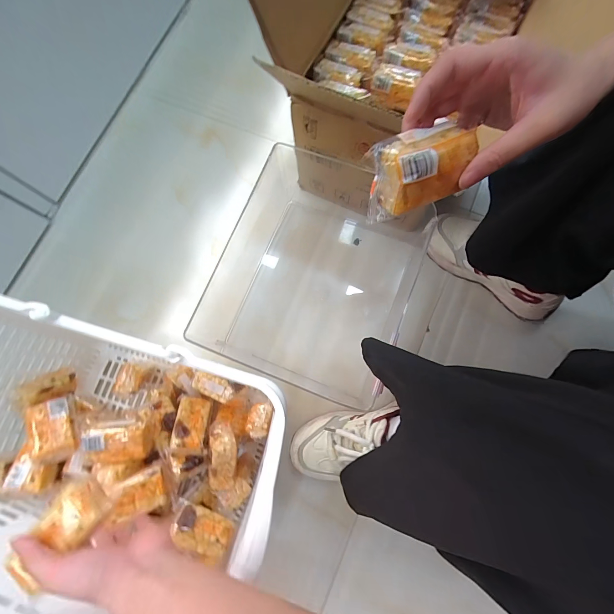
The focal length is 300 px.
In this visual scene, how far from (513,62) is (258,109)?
0.758 metres

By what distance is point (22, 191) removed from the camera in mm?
564

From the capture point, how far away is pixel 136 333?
798mm

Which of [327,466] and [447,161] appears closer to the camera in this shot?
[447,161]

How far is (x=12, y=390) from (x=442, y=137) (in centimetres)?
61.4

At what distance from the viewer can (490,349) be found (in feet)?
1.763

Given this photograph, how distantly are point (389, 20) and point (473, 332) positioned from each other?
53.0cm

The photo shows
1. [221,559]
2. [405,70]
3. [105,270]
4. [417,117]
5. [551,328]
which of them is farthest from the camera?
[105,270]

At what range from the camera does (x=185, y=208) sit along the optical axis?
0.728m

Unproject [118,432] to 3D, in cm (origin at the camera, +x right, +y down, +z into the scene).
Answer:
(-25.8, 17.2, 40.4)

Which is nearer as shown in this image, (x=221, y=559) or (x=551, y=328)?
(x=221, y=559)

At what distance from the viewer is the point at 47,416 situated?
0.413 m

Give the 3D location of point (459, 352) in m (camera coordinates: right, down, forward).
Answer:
(0.279, 0.084, 0.541)

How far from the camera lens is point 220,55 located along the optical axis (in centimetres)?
58.8

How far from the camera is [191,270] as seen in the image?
840 millimetres

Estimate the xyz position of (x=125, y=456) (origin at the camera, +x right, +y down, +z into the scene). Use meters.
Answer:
(-0.250, 0.206, 0.408)

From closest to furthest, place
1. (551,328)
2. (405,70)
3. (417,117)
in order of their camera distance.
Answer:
(417,117) < (405,70) < (551,328)

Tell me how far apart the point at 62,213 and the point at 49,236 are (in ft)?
0.187

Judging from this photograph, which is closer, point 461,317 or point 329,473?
point 329,473

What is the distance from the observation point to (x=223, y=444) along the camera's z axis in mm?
388

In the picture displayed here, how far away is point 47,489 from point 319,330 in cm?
45.9

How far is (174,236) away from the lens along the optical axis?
77.1 centimetres

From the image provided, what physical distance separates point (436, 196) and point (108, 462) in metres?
0.510
